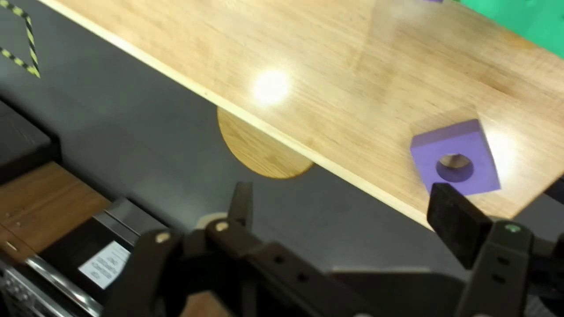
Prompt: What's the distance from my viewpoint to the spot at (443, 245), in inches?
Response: The estimated depth of the spot at (443, 245) from the camera is 64.0 in.

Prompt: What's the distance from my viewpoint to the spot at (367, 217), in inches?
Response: The estimated depth of the spot at (367, 217) from the camera is 68.6 in.

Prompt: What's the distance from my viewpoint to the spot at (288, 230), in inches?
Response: The estimated depth of the spot at (288, 230) from the camera is 80.9 in.

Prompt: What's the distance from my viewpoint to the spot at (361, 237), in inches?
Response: The estimated depth of the spot at (361, 237) from the camera is 71.8 in.

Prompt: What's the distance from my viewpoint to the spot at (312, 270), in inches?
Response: The estimated depth of the spot at (312, 270) from the camera is 3.4 in.

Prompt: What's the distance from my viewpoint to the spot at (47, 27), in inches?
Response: The estimated depth of the spot at (47, 27) from the camera is 85.1 in.

